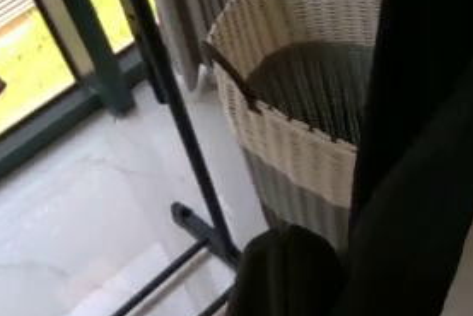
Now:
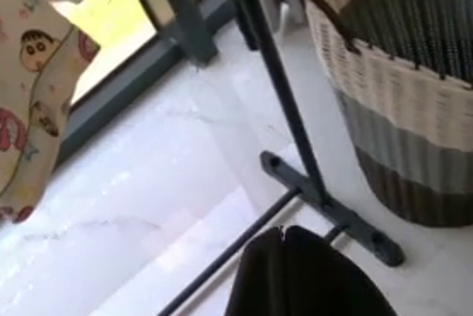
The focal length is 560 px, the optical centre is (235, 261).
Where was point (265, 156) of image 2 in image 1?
[176, 206]
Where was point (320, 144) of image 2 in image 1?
[228, 198]
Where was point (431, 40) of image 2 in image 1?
[333, 108]
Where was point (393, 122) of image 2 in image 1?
[293, 179]
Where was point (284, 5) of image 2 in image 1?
[202, 67]
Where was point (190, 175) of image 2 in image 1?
[101, 222]
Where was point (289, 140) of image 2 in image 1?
[197, 191]
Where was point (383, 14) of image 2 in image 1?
[290, 82]
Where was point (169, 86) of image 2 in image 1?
[86, 133]
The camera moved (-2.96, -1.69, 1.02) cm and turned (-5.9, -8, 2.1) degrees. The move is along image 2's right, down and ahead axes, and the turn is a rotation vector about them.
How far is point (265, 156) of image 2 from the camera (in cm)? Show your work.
In image 1: (176, 206)
Lens distortion: small
Without the rotation = (176, 206) rotated by (5.9, 8, -2.1) degrees = (251, 148)
Parallax in x = 251 - 265 = -14 px
Pixels from centre = 251 - 235 = 16 px
Depth = (focal length * move right - pixels from centre * move ahead) / parallax = (560 * (-2.96) - 16 * 1.02) / (-14) = (-1657.6 - 16.32) / (-14) = -1673.92 / (-14) = 119.6 cm
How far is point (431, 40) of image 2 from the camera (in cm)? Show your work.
In image 1: (333, 108)
Lens distortion: small
Without the rotation = (333, 108) rotated by (5.9, 8, -2.1) degrees = (414, 32)
Parallax in x = 414 - 431 = -17 px
Pixels from centre = 414 - 235 = 179 px
Depth = (focal length * move right - pixels from centre * move ahead) / parallax = (560 * (-2.96) - 179 * 1.02) / (-17) = (-1657.6 - 182.58) / (-17) = -1840.18 / (-17) = 108.2 cm
